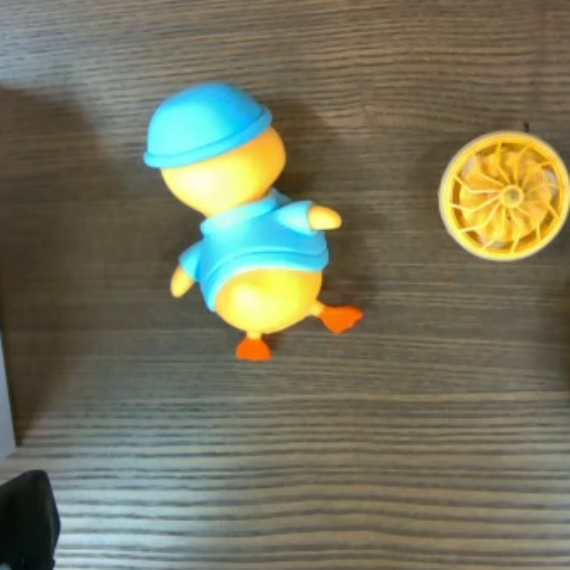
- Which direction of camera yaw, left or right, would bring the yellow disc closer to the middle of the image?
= right
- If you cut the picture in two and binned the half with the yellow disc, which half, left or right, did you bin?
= right
